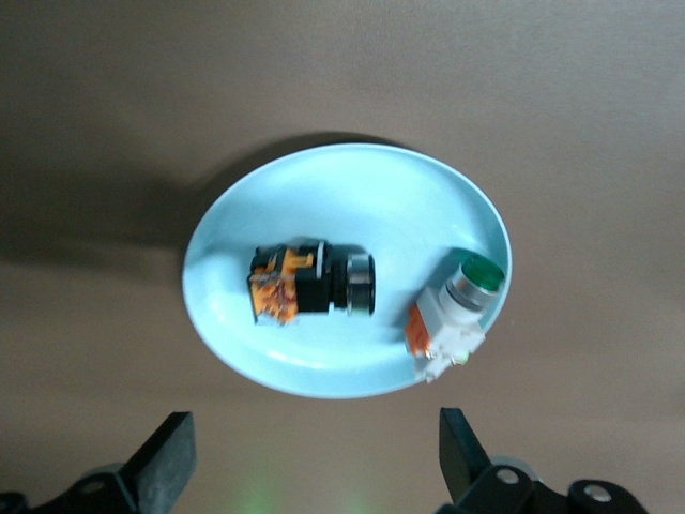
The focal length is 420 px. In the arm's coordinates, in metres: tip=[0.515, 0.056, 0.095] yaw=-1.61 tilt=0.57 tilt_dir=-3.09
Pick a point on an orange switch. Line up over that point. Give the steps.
Orange switch: at (309, 283)
Spot straight below the gripper: (317, 298)
Gap right in the image: about -0.003 m
Gap up in the image: about 0.010 m
Image right, in the arm's axes = (cos(yaw), sin(yaw)) = (cos(-1.61), sin(-1.61)) = (-0.039, -0.999)
Image up, in the arm's axes = (-sin(yaw), cos(yaw)) = (0.999, -0.039)
Move = gap right * image right + gap up * image up = -0.003 * (-0.039, -0.999) + 0.010 * (0.999, -0.039) = (0.010, 0.003) m
Target = tip + move = (0.515, 0.056) + (0.010, 0.003) = (0.525, 0.059) m
Distance to move = sqrt(0.010^2 + 0.003^2) = 0.010 m
Lined up to begin with (within 0.02 m)? 0.010 < 0.02, so yes
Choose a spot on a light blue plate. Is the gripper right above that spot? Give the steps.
Light blue plate: at (221, 320)
Spot straight below the gripper: (317, 298)
Gap right in the image: about -0.061 m
Gap up in the image: about -0.033 m
Image right, in the arm's axes = (cos(yaw), sin(yaw)) = (cos(-1.61), sin(-1.61)) = (-0.039, -0.999)
Image up, in the arm's axes = (-sin(yaw), cos(yaw)) = (0.999, -0.039)
Move = gap right * image right + gap up * image up = -0.061 * (-0.039, -0.999) + (-0.033) * (0.999, -0.039) = (-0.031, 0.062) m
Target = tip + move = (0.515, 0.056) + (-0.031, 0.062) = (0.484, 0.118) m
Distance to move = sqrt((-0.031)^2 + 0.062^2) = 0.069 m
Lined up (within 0.02 m)? 0.069 >= 0.02, so no
